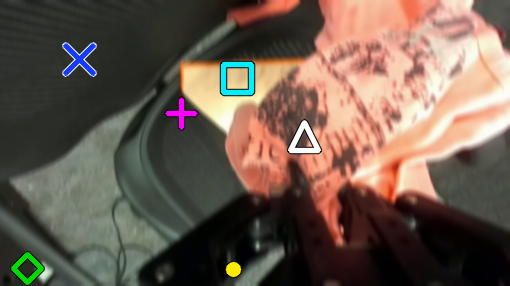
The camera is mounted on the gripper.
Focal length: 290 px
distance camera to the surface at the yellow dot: 4.1 inches.
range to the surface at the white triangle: 5.5 inches.
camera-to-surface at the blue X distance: 11.8 inches.
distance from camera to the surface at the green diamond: 50.5 inches.
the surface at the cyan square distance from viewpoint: 20.7 inches.
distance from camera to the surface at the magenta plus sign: 23.0 inches.
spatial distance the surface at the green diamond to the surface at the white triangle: 64.2 inches.
